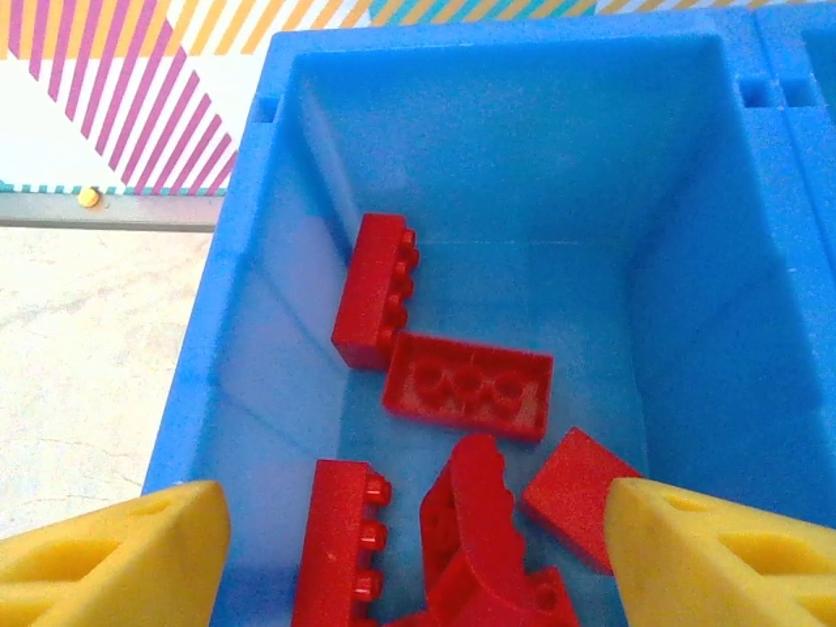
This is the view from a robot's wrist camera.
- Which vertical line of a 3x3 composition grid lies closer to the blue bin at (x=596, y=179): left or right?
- right
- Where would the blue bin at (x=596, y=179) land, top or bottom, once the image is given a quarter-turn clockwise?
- bottom
